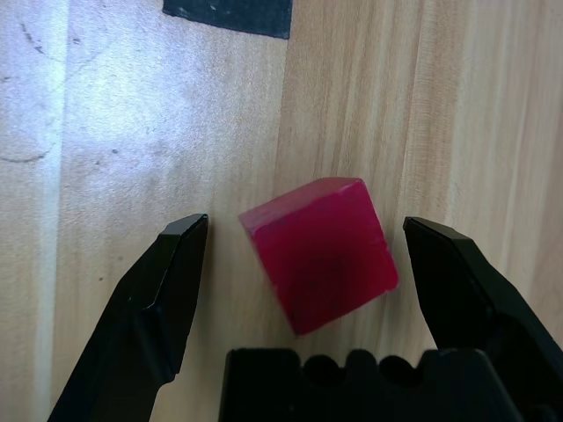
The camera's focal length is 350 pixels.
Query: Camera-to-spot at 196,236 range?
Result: 11.5 centimetres
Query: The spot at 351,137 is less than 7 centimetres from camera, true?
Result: no
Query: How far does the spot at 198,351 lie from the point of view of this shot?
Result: 14.2 centimetres
